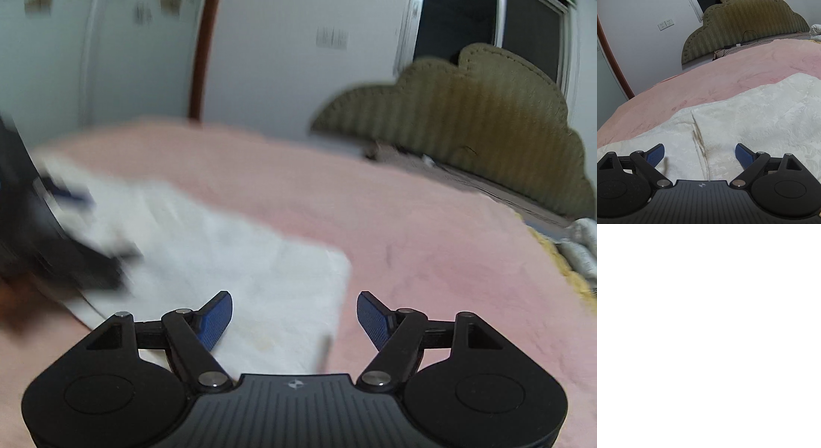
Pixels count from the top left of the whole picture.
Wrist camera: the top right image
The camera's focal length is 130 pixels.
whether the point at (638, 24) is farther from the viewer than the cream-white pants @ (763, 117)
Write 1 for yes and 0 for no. 1
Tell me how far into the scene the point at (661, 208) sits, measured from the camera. Approximately 1.6 in
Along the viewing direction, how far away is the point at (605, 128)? Approximately 16.4 in
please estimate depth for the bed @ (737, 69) Approximately 17.1 in
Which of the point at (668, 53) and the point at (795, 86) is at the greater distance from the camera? The point at (668, 53)
